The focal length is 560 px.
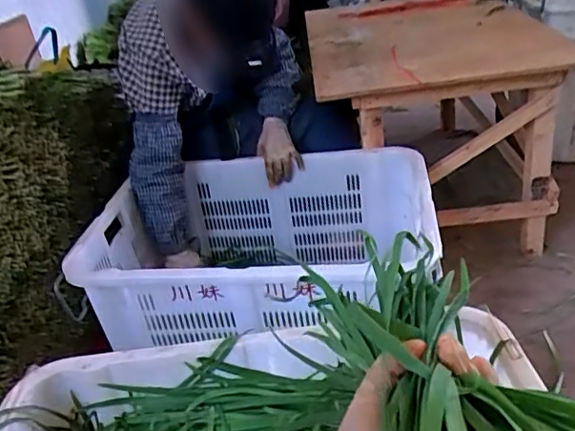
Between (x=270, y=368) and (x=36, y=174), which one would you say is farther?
(x=36, y=174)

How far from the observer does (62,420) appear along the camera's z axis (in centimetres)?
80.2

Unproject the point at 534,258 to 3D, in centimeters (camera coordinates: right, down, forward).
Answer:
(65.8, 11.6, 150.4)

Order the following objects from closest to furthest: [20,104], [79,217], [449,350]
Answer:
[449,350], [20,104], [79,217]

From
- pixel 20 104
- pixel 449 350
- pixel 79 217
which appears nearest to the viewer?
pixel 449 350

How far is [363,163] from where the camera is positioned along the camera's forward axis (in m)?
1.320

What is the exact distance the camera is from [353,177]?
1345mm

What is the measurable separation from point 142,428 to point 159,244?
0.565 meters

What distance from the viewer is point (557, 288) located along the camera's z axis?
4.467 feet

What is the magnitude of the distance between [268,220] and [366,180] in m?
0.259

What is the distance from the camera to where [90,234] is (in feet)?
3.571

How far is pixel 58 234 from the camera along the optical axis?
47.77 inches

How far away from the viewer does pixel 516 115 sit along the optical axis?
4.308ft

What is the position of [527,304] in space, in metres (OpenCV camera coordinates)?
(0.565, 0.210, 1.329)

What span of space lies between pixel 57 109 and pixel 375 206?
0.755 m

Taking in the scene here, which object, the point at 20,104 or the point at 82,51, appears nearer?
the point at 20,104

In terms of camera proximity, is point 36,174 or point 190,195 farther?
point 190,195

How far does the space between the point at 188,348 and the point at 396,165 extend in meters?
0.730

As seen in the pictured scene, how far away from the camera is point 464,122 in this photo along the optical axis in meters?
2.282

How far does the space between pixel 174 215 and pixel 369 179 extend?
0.464 meters

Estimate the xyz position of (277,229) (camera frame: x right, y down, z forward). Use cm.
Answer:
(-2.6, 3.5, 141.2)

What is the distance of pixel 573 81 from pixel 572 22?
19.0cm

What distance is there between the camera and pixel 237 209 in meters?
1.386
